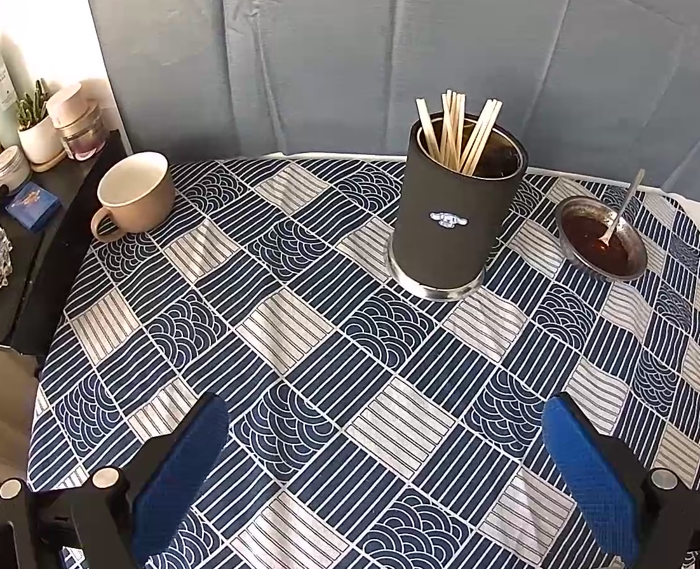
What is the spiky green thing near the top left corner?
A small potted succulent or cactus

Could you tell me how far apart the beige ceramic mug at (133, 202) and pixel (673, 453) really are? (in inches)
26.8

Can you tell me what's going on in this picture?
A gripper with two blue-padded fingers is over a table with a patterned cloth, on which sit a mug, a dark container of wooden sticks and a small bowl of dark reddish-brown liquid with a utensil in it.

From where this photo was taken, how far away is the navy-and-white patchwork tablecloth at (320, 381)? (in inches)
14.0

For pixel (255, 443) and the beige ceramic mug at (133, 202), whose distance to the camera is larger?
beige ceramic mug at (133, 202)

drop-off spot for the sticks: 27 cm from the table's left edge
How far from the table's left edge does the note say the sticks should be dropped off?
The note says 27 cm from the table's left edge.

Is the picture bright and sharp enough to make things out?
Yes, the scene is well lit and mostly clear, with a very bright patch in the upper left.

